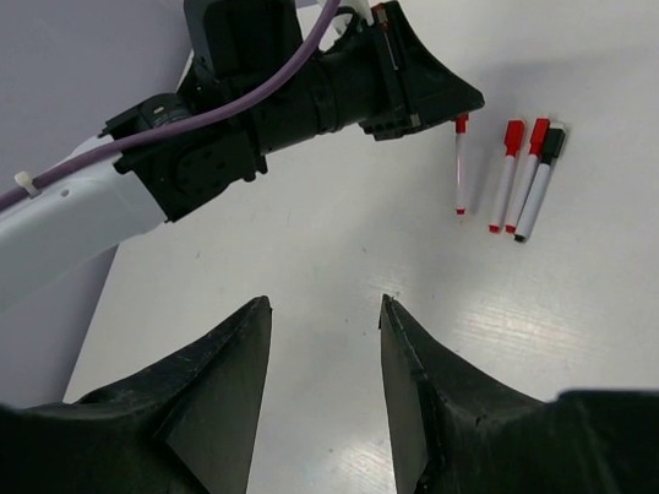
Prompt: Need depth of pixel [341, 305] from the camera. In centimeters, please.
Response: 51.0

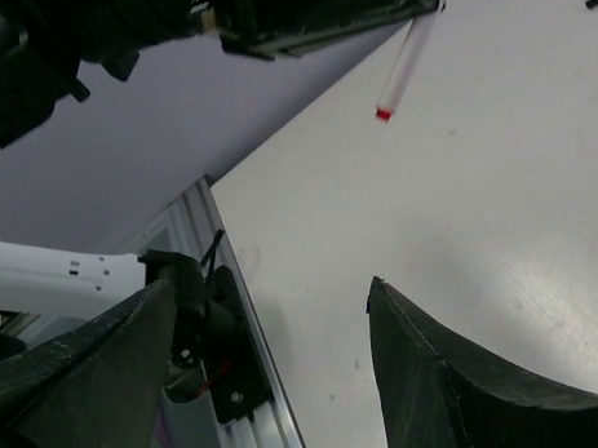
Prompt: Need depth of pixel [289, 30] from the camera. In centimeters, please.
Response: 23.7

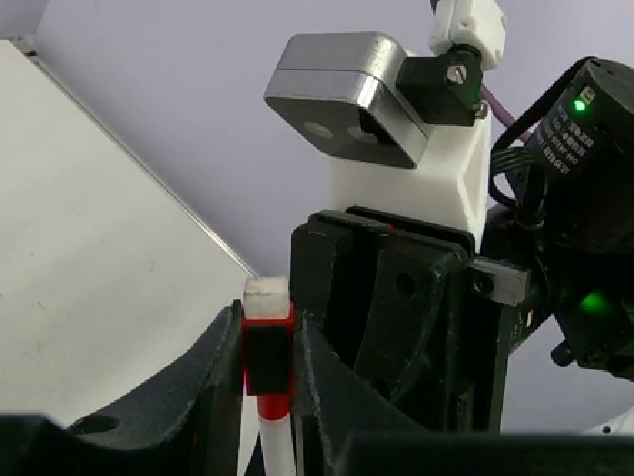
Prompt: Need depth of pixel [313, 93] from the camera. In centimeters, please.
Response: 16.1

